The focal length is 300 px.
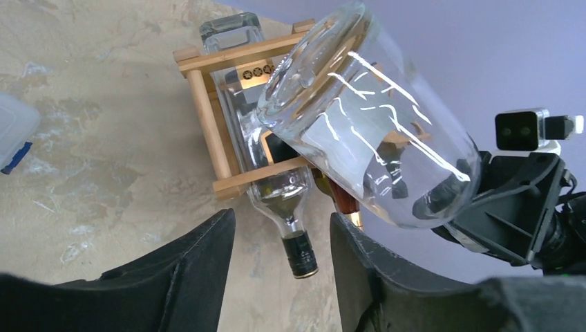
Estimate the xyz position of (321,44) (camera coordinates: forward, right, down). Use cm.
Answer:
(16.5, 1.4, -6.8)

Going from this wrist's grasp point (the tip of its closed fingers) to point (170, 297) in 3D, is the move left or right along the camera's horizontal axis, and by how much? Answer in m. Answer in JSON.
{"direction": "left", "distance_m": 0.024}

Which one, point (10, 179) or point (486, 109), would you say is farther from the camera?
point (486, 109)

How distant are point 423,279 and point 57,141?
14.27 inches

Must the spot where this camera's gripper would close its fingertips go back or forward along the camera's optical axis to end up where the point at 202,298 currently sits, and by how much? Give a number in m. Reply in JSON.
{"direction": "back", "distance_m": 0.048}

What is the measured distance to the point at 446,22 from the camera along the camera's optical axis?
59.3cm

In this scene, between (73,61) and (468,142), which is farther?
(73,61)

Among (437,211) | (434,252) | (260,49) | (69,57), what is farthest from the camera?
(434,252)

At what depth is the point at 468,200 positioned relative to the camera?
0.206 metres

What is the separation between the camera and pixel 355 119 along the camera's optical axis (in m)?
0.170

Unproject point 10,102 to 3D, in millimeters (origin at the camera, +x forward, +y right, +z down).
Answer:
(246, -239, -54)

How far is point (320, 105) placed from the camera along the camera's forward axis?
0.164 metres

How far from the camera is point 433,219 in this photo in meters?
0.202

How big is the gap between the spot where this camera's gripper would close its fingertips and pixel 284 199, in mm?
152

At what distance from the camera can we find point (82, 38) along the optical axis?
340mm

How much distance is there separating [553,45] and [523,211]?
42.6 cm

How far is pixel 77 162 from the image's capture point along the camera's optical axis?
310mm

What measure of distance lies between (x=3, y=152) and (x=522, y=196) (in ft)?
1.427

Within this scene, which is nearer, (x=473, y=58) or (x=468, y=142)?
(x=468, y=142)

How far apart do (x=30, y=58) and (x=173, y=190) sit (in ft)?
0.649

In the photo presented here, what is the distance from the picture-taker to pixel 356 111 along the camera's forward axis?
0.552 feet

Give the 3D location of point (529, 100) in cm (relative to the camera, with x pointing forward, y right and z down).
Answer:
(53.7, 42.4, -12.1)

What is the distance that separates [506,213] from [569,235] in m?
0.114

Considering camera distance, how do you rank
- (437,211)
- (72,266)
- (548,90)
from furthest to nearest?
(548,90)
(72,266)
(437,211)

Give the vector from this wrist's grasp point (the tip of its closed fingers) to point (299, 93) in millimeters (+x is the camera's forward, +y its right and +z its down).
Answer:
(16, 9, -65)

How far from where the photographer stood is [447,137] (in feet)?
0.628

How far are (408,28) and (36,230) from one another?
2.298ft
